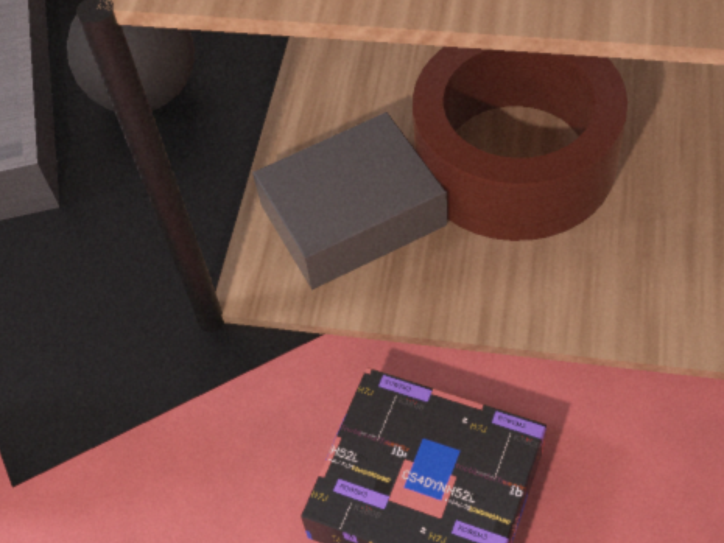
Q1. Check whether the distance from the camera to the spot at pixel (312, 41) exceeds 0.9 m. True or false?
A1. False

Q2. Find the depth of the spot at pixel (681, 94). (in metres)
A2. 0.610 m

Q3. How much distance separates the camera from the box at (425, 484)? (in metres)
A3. 0.474 m

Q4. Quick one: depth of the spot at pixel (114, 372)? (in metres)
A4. 0.549 m

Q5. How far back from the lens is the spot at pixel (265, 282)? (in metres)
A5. 0.563 m

